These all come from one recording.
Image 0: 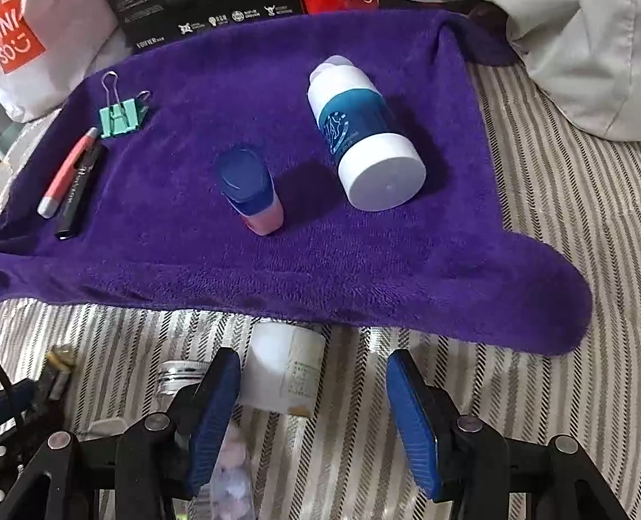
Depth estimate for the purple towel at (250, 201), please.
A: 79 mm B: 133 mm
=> B
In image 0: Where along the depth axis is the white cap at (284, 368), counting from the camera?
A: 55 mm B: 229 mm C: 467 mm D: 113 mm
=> D
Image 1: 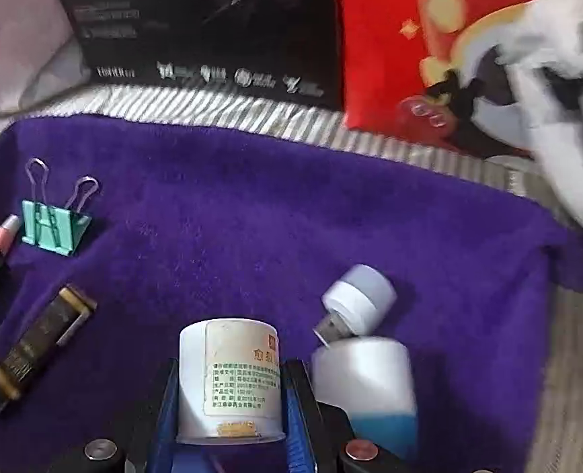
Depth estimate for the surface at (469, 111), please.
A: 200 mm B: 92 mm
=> A
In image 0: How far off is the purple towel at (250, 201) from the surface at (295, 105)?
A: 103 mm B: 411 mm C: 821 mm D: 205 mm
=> A
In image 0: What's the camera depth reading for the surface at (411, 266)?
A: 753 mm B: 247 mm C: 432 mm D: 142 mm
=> D
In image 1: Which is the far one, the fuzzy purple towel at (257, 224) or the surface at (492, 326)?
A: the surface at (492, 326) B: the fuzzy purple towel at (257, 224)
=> B
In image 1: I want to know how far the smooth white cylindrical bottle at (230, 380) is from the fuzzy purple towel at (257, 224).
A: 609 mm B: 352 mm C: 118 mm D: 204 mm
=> C
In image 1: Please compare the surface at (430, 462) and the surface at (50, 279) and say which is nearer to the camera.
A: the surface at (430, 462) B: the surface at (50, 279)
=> A
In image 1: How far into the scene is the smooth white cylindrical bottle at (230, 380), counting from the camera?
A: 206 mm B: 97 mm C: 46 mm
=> B
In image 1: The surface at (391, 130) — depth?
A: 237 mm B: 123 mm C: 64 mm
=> A
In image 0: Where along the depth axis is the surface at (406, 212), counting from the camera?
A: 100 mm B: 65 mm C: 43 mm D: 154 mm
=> D
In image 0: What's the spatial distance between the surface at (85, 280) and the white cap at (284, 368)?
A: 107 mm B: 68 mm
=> A
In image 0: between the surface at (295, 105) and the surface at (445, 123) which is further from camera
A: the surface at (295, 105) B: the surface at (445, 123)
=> A
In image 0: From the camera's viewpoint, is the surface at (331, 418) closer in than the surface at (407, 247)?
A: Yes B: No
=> A
